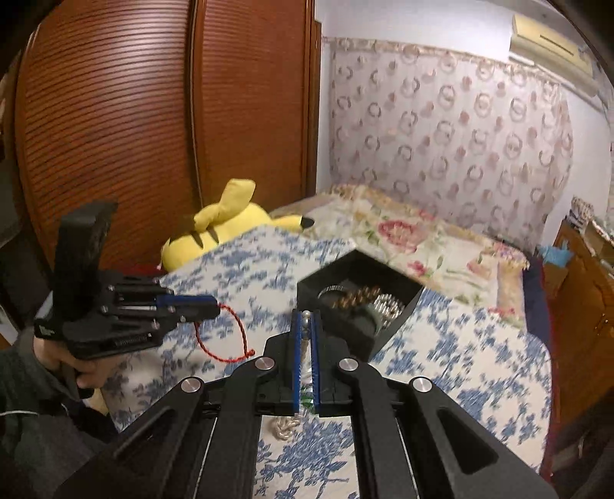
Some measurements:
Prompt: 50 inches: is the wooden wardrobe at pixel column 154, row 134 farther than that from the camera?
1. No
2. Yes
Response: 1

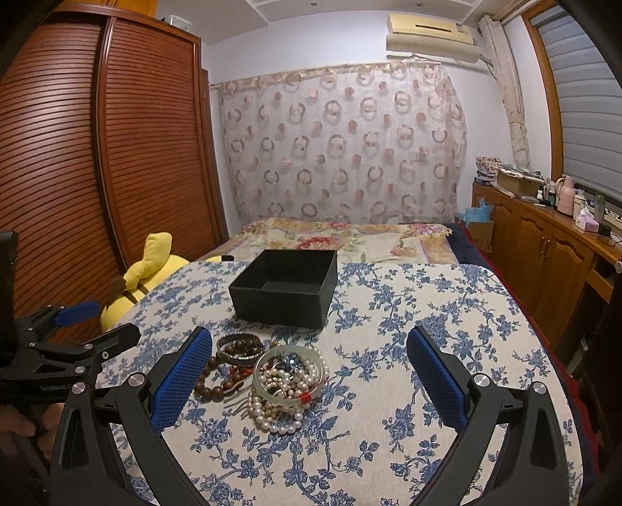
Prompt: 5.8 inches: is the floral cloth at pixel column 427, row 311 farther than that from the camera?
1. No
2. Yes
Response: 2

